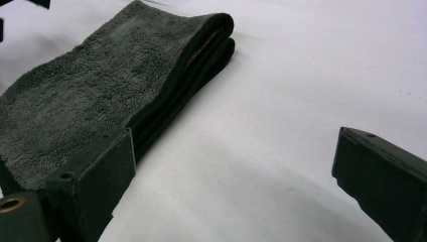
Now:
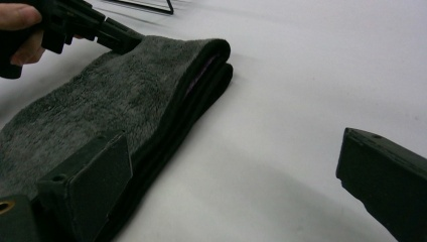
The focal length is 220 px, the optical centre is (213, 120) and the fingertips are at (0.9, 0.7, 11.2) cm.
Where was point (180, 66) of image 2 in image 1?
[184, 38]
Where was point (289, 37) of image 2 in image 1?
[291, 19]
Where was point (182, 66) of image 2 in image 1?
[186, 38]
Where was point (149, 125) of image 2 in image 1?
[151, 91]
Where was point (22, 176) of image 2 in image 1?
[24, 134]
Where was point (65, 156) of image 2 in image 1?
[68, 118]
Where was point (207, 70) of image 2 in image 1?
[209, 43]
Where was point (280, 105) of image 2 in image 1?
[279, 80]
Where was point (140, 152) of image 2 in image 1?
[141, 114]
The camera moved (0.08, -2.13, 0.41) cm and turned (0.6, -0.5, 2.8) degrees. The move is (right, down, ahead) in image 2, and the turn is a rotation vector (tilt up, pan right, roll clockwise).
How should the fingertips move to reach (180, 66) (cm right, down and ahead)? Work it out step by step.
Same point in image 1: (184, 38)
Lens distortion: small
With the camera's turn undone = (184, 38) rotated by (-0.6, 0.5, -2.8) degrees = (182, 42)
Shift in y = 42 - 66 = -24 px
Pixels from centre = 42 - 120 = -78 px
Depth = (focal length · move down - pixels from centre · move ahead) / shift = (220 · (-2.13) - (-78) · 0.41) / (-24) = (-468.6 - (-31.98)) / (-24) = -436.62 / (-24) = 18.2 cm
Right of the camera = (x - centre x) · depth / focal length = (180 - 213) · 18.2 / 220 = -2.7 cm
Down from the camera = (y - centre y) · depth / focal length = (66 - 120) · 18.2 / 220 = -4.5 cm
From the fingertips = (right, down, depth) - fingertips = (-2.7, -4.5, 18.2) - (0.9, 0.7, 11.2) = (-3.6, -5.2, 7.0) cm
Between the fingers? no
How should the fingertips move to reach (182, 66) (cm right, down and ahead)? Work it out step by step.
Same point in image 1: (186, 38)
Lens distortion: small
With the camera's turn undone = (186, 38) rotated by (-0.6, 0.5, -2.8) degrees = (184, 42)
Shift in y = 42 - 66 = -24 px
Pixels from centre = 42 - 120 = -78 px
Depth = (focal length · move down - pixels from centre · move ahead) / shift = (220 · (-2.13) - (-78) · 0.41) / (-24) = (-468.6 - (-31.98)) / (-24) = -436.62 / (-24) = 18.2 cm
Right of the camera = (x - centre x) · depth / focal length = (182 - 213) · 18.2 / 220 = -2.6 cm
Down from the camera = (y - centre y) · depth / focal length = (66 - 120) · 18.2 / 220 = -4.5 cm
From the fingertips = (right, down, depth) - fingertips = (-2.6, -4.5, 18.2) - (0.9, 0.7, 11.2) = (-3.5, -5.2, 7.0) cm
Between the fingers? no
